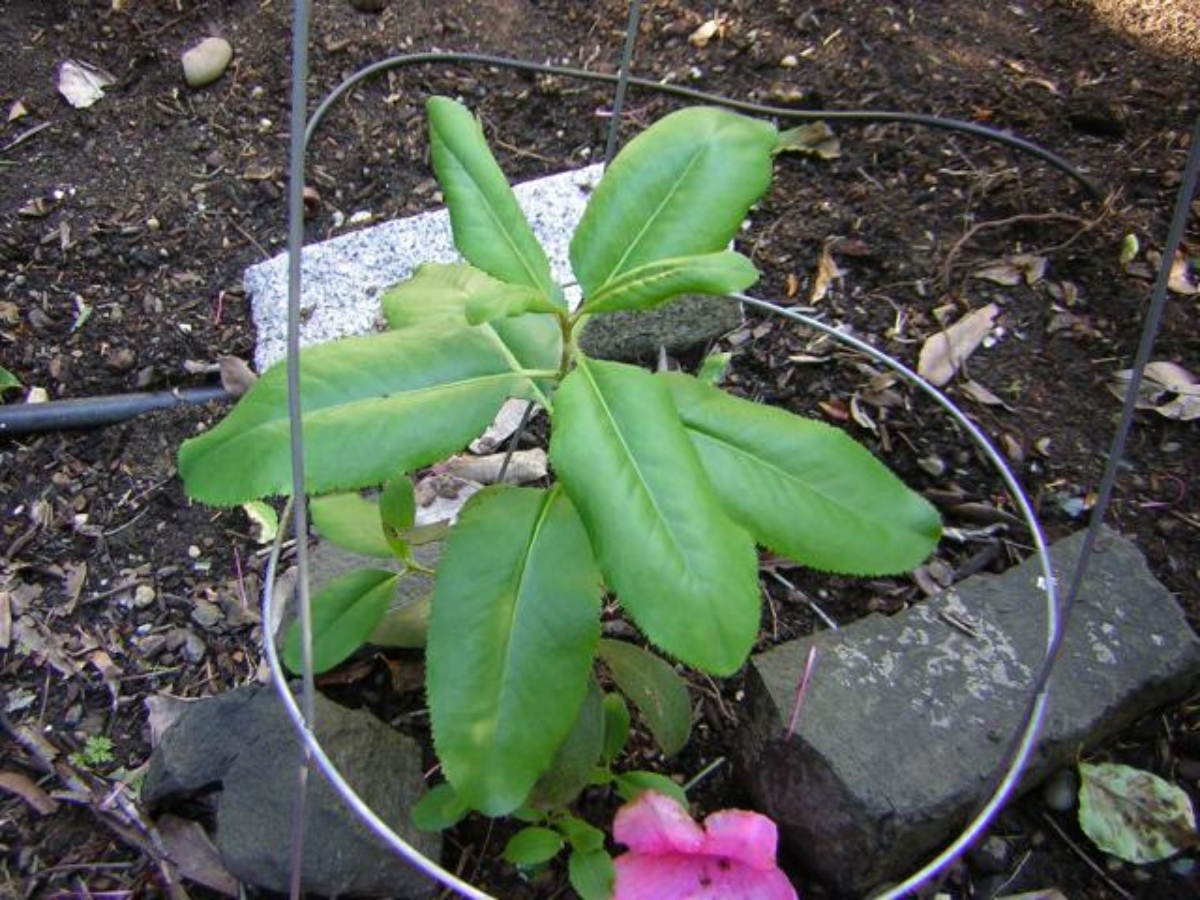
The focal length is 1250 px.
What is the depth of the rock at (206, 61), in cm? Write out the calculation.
Endpoints: (180, 59), (232, 59)
Physical span ~ 3.8 cm
Apparent span = 232 - 180 = 52 px
Depth = focal length * physical span / apparent span = 1250 * 3.8 / 52 = 91.3 cm
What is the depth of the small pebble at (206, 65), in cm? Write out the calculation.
Endpoints: (180, 58), (232, 58)
Physical span ~ 3.8 cm
Apparent span = 232 - 180 = 52 px
Depth = focal length * physical span / apparent span = 1250 * 3.8 / 52 = 91.3 cm
